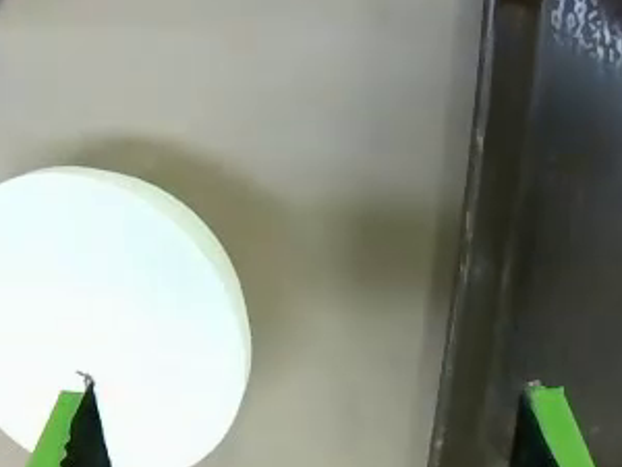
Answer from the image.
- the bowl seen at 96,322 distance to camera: 0.241 metres.
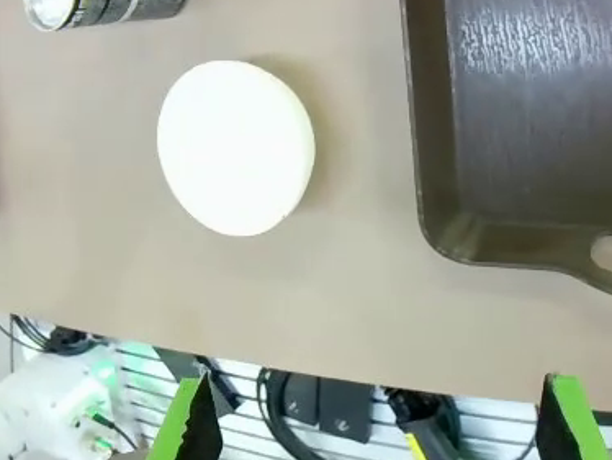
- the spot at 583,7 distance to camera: 0.284 metres.
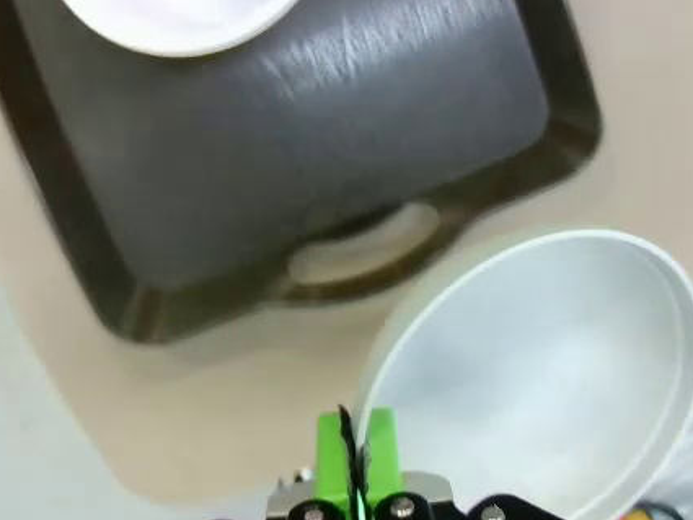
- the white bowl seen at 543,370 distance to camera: 0.171 metres.
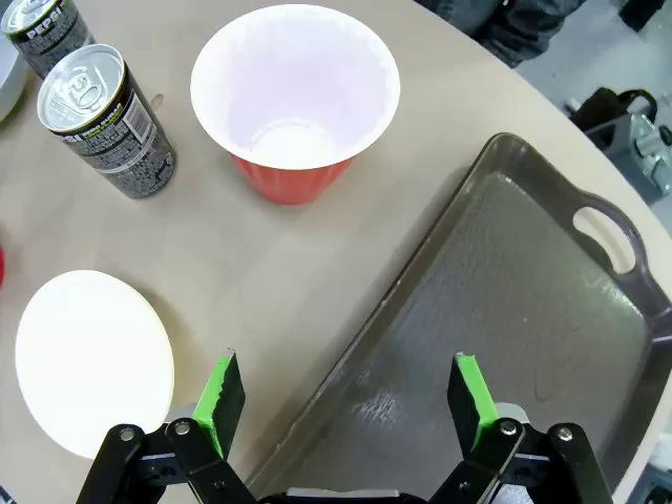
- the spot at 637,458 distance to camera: 0.265 metres.
